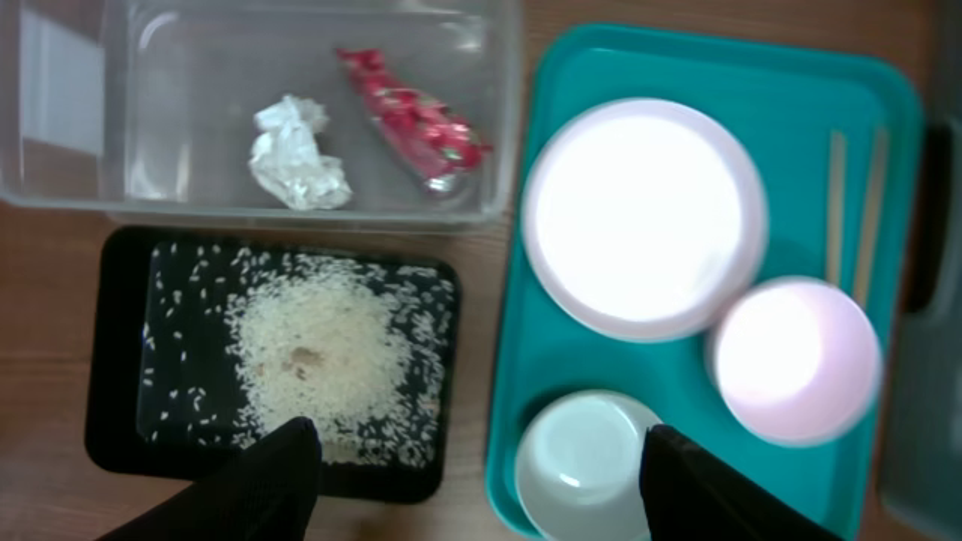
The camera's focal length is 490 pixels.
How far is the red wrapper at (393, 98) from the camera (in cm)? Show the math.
True size: about 12.1 cm
Opposite edges: (349, 51), (463, 173)
Apparent size = sqrt((463 - 349)^2 + (173 - 51)^2) = 167 px
Depth = focal length * true size / apparent size = 490 * 12.1 / 167 = 35.5 cm
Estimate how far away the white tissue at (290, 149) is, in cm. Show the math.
True size: about 7.9 cm
Opposite edges: (276, 104), (309, 209)
Apparent size = sqrt((309 - 276)^2 + (209 - 104)^2) = 110 px
Depth = focal length * true size / apparent size = 490 * 7.9 / 110 = 35.2 cm
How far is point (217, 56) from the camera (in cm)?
38.6
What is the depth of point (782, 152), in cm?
39.3
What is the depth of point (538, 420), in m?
0.382
